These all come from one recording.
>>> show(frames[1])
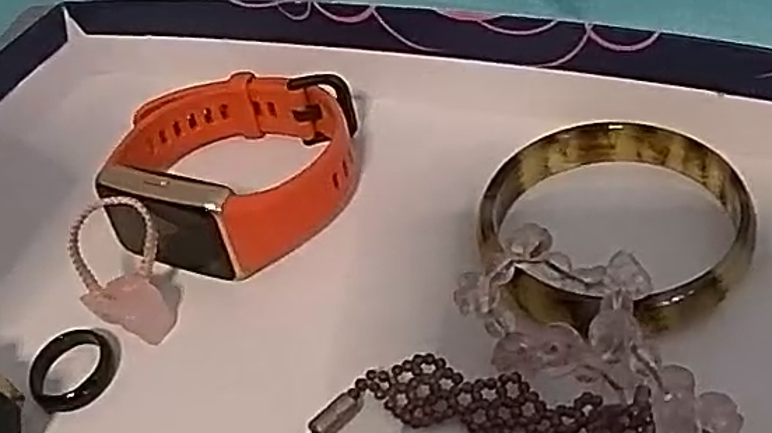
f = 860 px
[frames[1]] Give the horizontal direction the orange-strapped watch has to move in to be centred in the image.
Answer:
right
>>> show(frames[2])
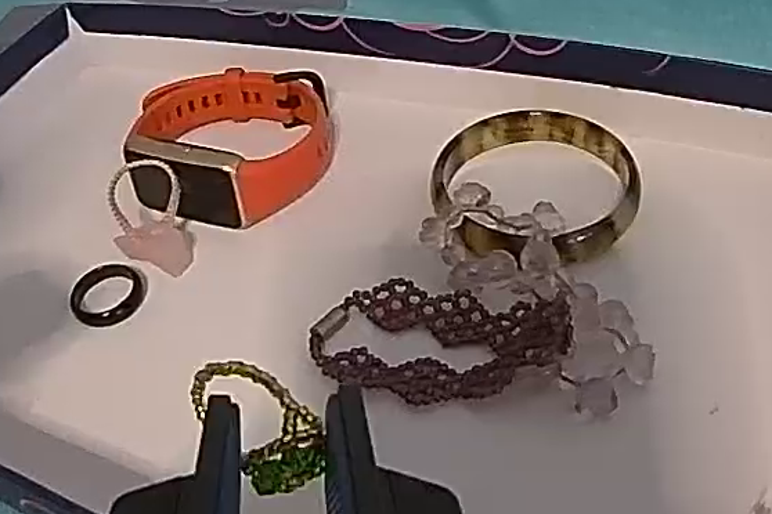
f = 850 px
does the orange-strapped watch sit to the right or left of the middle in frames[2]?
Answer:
left
